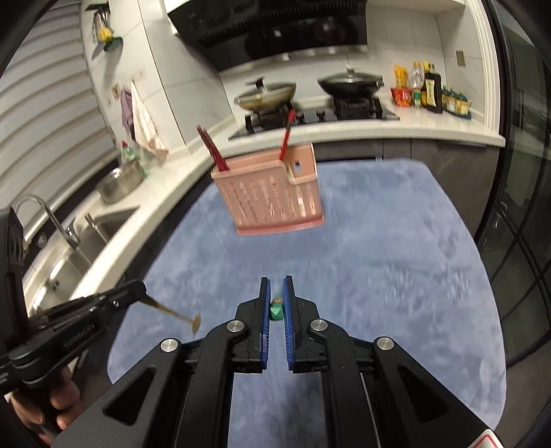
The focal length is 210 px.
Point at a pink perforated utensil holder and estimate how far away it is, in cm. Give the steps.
Location: (267, 198)
Edges: (224, 199), (317, 184)
Apparent size = sqrt((317 - 224)^2 + (199 - 184)^2) = 94 px
Physical size: about 17.7 cm
Distance from the camera = focal length * physical size / apparent size = 210 * 17.7 / 94 = 39.5 cm
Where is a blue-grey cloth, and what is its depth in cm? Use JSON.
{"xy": [393, 263], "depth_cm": 30.6}
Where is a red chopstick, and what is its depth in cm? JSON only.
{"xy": [291, 119], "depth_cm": 33.1}
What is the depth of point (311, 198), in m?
0.38
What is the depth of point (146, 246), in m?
0.52
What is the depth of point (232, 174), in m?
0.35
